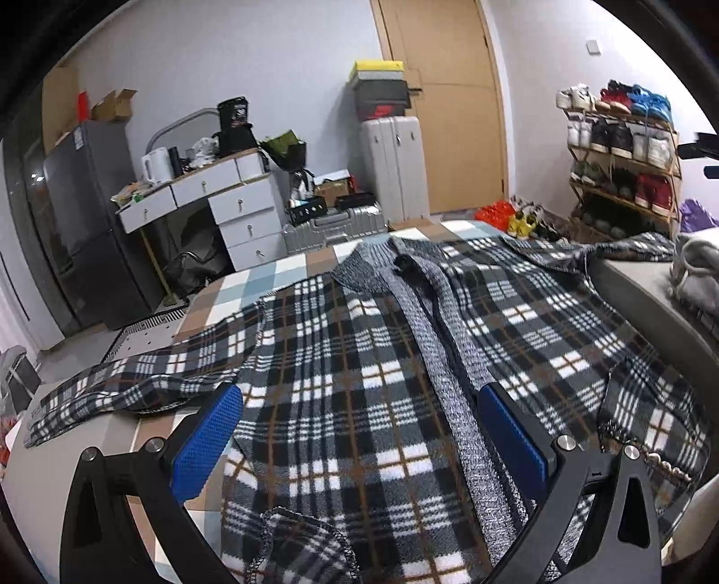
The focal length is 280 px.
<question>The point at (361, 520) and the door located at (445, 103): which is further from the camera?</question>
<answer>The door located at (445, 103) is further away.</answer>
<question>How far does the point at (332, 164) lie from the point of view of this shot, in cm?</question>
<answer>Somewhere near 161.7 cm.</answer>
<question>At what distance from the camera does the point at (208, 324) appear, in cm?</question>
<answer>The depth is 40.3 cm.</answer>
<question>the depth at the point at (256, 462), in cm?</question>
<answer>19.5 cm.</answer>
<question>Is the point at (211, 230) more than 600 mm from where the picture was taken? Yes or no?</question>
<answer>yes</answer>
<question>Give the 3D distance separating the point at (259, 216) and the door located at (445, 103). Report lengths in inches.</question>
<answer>That's roughly 59.3 in.</answer>
